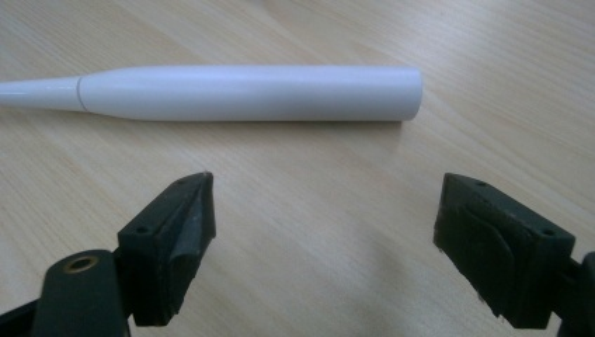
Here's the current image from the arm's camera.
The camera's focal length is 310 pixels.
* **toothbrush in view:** true
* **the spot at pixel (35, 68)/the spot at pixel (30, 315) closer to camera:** spot at pixel (30, 315)
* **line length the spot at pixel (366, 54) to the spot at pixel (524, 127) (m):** 0.094
